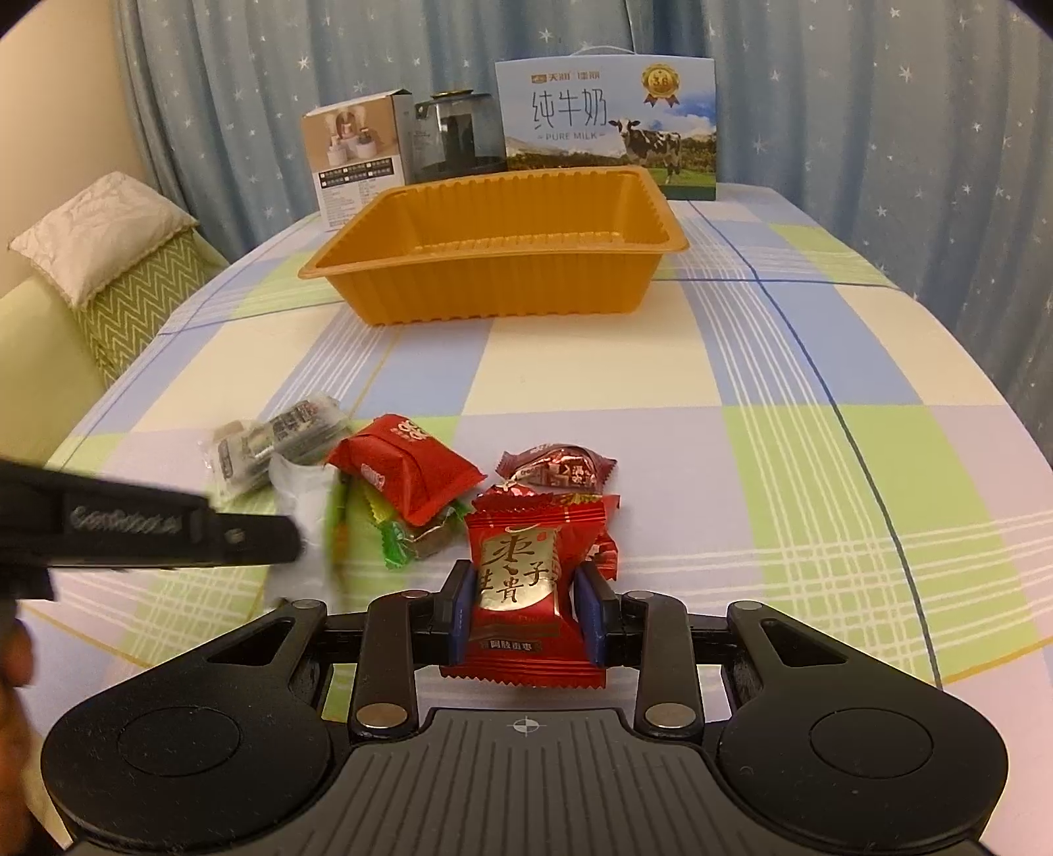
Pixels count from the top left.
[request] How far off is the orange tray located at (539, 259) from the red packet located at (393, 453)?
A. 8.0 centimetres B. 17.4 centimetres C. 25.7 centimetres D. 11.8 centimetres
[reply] B
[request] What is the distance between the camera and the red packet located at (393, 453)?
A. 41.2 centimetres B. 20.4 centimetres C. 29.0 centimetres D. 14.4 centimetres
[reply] B
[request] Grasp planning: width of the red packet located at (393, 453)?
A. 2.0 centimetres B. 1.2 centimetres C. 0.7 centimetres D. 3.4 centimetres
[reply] D
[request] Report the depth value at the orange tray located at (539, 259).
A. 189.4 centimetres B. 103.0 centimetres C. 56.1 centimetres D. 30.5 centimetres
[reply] D
